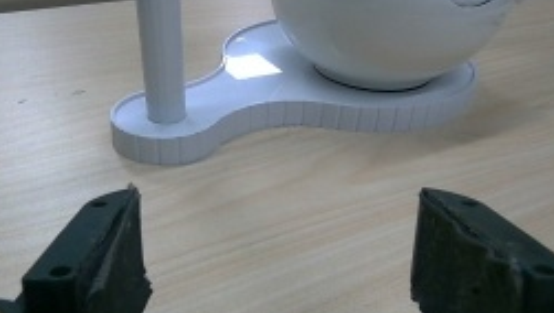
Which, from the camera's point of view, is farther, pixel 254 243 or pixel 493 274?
pixel 254 243

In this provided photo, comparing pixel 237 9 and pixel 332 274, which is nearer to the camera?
pixel 332 274

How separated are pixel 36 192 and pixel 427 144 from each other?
0.195 meters

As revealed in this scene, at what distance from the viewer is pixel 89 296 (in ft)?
0.221

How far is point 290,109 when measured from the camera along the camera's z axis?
265mm

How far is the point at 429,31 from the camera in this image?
9.44 inches

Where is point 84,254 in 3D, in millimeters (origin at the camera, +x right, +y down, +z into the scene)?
(-30, 15, 71)

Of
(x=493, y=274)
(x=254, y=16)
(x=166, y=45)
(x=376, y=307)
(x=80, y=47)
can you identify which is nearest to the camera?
(x=493, y=274)

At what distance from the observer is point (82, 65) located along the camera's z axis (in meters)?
0.326

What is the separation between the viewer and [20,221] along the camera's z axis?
0.182 metres

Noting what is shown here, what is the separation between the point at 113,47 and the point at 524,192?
291mm

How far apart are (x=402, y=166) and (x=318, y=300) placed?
4.03 inches

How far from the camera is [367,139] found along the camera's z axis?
0.262 m

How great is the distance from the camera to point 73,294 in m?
0.064

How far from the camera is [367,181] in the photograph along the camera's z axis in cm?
22.7

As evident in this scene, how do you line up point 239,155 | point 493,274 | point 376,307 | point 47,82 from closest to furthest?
point 493,274
point 376,307
point 239,155
point 47,82

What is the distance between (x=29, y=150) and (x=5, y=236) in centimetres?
6.7

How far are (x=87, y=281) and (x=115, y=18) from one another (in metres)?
0.398

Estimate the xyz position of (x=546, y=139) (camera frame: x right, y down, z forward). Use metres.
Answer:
(0.147, -0.009, 0.276)

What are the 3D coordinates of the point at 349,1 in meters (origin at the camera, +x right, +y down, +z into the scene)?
(0.034, -0.074, 0.236)

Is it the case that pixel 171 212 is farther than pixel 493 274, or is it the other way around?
pixel 171 212

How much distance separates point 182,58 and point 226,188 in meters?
0.066

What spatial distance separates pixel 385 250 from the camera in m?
0.186
